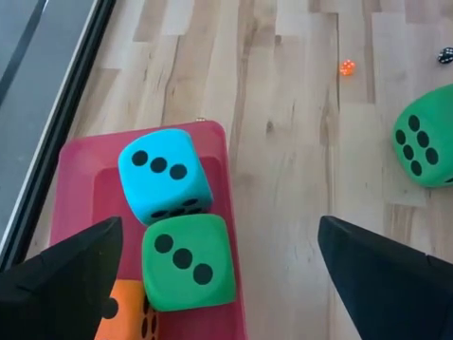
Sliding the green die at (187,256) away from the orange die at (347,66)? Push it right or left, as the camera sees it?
left
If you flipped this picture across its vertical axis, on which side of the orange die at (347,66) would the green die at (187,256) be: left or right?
right
